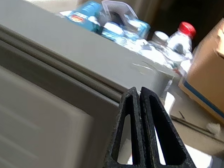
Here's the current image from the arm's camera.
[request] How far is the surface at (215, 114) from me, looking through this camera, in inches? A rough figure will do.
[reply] 27 inches.
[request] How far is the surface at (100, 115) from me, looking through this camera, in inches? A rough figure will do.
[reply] 7 inches.
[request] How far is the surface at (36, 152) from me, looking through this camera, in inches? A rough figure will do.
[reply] 10 inches.
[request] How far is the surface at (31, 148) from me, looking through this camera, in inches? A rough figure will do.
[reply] 10 inches.
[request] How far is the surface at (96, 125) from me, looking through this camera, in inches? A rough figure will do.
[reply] 8 inches.
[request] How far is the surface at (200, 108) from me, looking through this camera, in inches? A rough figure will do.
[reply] 29 inches.
